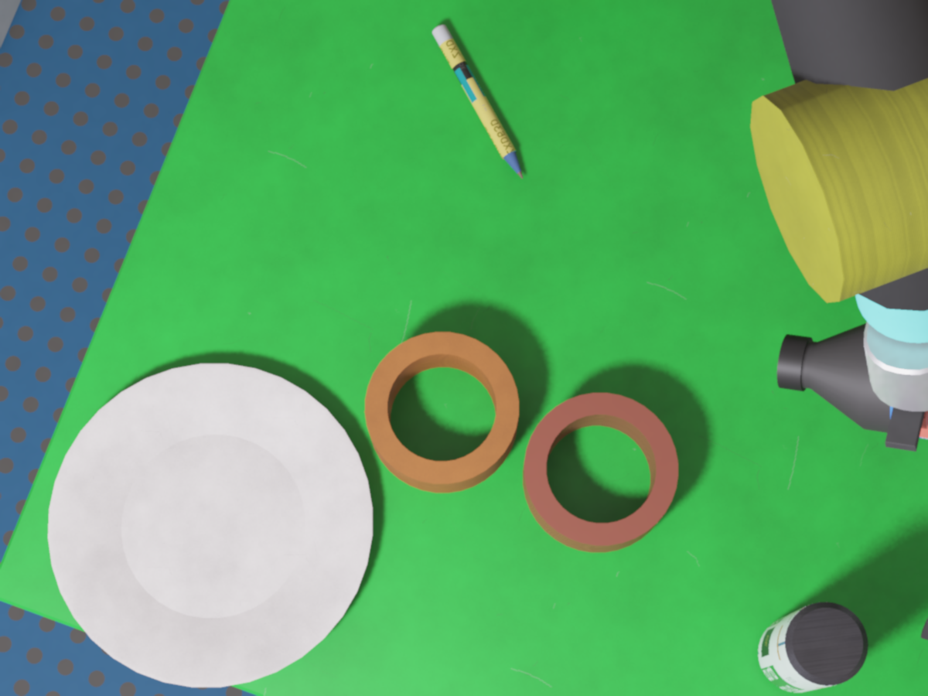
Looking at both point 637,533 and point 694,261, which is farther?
point 694,261

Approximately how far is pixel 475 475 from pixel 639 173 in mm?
265

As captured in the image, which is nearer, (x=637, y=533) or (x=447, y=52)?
(x=637, y=533)

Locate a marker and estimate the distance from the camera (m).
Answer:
(476,97), 1.473 m

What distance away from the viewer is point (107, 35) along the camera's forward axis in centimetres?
242.9

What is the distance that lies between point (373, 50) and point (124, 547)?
410 millimetres

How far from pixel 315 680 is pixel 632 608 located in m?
0.229

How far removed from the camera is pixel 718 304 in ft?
4.763

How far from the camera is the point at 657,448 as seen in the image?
4.534ft

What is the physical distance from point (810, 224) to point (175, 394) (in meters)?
0.659

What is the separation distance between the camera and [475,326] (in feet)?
4.756

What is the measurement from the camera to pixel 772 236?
1.462 m

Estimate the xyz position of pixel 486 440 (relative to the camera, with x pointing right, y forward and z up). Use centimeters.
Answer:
(1.5, 138.4, -6.4)

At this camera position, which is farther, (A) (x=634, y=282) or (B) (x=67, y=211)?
(B) (x=67, y=211)

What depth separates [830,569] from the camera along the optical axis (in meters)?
1.412

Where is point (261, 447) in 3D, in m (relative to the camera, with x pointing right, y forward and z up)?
(-0.145, 1.429, -0.071)

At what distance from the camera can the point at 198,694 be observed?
2268 millimetres

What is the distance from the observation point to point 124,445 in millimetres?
1423
